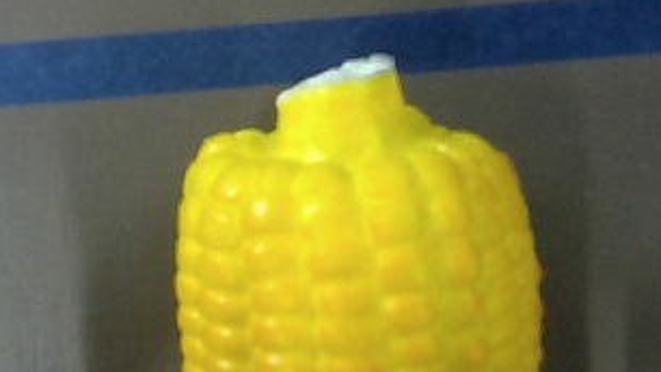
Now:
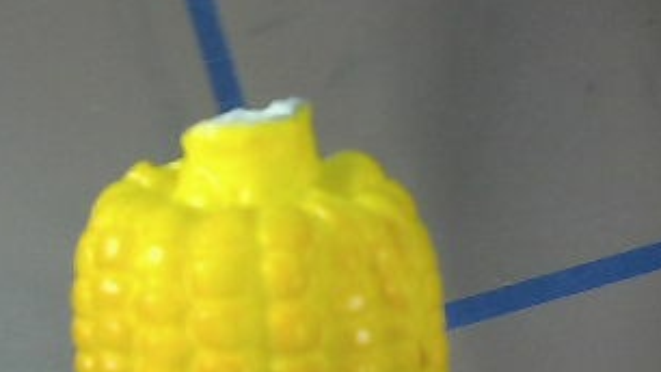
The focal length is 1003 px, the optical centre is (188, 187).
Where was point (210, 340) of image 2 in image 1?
moved
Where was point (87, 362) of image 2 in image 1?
moved
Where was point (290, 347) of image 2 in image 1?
moved
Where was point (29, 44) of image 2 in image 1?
out of view
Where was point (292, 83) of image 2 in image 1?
out of view
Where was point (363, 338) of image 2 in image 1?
moved
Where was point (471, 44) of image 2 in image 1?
out of view
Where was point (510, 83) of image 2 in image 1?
out of view
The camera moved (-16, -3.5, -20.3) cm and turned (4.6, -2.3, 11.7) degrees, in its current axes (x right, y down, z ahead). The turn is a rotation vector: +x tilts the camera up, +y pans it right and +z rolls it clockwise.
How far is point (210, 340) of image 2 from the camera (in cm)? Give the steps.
Match in image 1: it moved, so can't triangulate
Estimated depth ≈ 11.8 cm
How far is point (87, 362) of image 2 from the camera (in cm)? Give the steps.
Match in image 1: it moved, so can't triangulate
Estimated depth ≈ 12.8 cm
